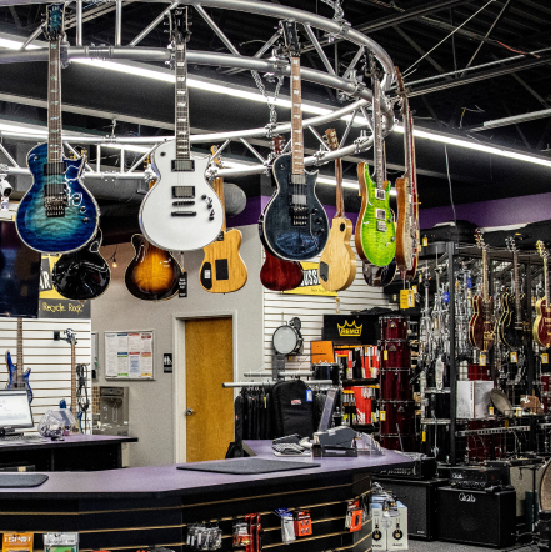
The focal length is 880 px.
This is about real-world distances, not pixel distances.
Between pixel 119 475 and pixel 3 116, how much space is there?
16.2 feet

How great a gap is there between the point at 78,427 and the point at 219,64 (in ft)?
12.6

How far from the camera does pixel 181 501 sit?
3.61 meters

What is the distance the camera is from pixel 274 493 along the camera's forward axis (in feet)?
13.1

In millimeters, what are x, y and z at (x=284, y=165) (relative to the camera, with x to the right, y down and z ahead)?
(45, -606, 4969)

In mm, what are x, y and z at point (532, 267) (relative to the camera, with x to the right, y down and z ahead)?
(2741, -73, 9649)

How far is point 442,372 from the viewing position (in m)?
8.33

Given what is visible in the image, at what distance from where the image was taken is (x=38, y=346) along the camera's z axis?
340 inches

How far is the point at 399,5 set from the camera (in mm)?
7032

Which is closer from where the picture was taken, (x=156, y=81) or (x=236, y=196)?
(x=156, y=81)

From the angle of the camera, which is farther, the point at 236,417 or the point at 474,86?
the point at 474,86

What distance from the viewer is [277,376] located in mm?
7463

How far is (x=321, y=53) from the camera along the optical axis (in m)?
5.09

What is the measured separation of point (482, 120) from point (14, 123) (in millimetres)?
5333

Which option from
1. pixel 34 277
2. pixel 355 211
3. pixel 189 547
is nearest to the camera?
pixel 189 547

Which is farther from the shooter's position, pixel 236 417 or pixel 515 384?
pixel 515 384

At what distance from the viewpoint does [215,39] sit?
757 cm

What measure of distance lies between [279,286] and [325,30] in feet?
6.16

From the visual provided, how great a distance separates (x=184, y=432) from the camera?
36.3 ft

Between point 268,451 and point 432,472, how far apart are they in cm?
360

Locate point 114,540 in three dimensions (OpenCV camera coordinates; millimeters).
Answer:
(-656, 1075, 3482)

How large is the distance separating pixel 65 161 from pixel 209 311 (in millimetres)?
5977

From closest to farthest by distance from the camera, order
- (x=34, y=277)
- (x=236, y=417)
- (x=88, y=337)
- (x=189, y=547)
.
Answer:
(x=189, y=547) < (x=34, y=277) < (x=236, y=417) < (x=88, y=337)
